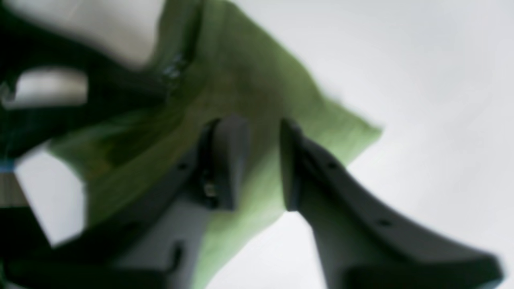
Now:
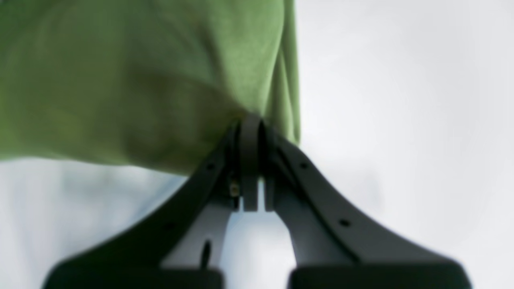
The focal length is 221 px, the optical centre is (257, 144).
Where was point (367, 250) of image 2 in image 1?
on the gripper
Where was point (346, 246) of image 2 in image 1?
on the gripper
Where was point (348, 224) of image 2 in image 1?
on the gripper
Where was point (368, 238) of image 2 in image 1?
on the gripper
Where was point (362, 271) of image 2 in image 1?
on the gripper
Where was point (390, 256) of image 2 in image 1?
on the gripper
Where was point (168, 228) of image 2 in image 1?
on the gripper
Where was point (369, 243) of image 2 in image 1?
on the gripper
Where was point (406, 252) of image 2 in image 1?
on the gripper
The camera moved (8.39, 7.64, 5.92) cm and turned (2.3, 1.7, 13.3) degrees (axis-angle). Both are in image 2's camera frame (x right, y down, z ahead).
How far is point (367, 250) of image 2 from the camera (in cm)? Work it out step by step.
Match in image 1: it moves with the camera, so can't triangulate
Estimated depth ≈ 5.0 cm
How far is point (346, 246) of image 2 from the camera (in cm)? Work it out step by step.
Match in image 1: it moves with the camera, so can't triangulate
Estimated depth ≈ 5.2 cm
